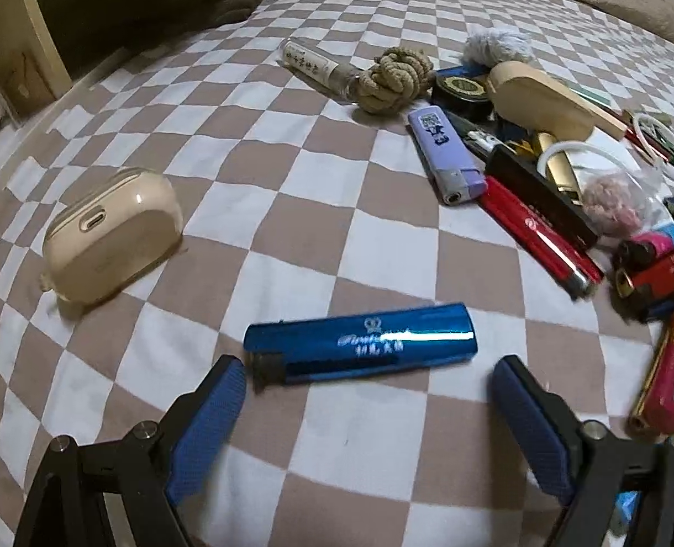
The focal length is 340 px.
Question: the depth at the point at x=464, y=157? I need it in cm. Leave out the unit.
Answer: 15.8

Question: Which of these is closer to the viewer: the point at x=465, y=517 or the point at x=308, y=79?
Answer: point at x=465, y=517

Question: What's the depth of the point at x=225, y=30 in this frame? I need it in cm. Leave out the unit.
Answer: 32.4

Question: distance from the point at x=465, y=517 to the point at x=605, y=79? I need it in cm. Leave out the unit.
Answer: 43.5

